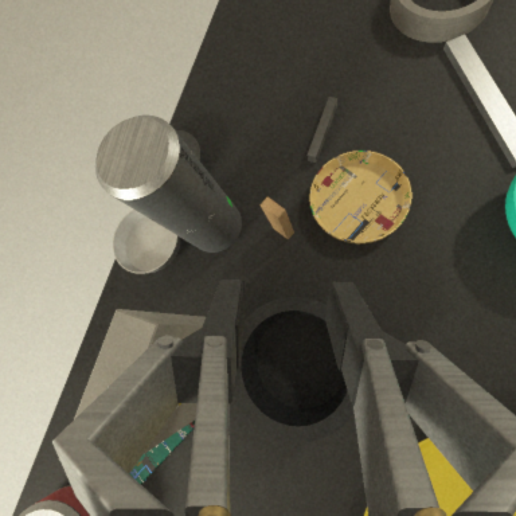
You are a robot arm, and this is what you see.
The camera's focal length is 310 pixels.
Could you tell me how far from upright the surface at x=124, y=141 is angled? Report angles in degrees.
90 degrees
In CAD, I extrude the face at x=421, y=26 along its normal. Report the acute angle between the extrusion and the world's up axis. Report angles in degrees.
90 degrees
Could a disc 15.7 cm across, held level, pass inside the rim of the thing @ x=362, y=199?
No
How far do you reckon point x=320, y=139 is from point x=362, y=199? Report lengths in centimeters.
6.9 cm
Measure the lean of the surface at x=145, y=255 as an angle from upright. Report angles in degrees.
90 degrees
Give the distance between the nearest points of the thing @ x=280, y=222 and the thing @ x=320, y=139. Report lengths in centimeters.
6.6 cm
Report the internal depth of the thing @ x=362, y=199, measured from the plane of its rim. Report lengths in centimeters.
1.1 cm
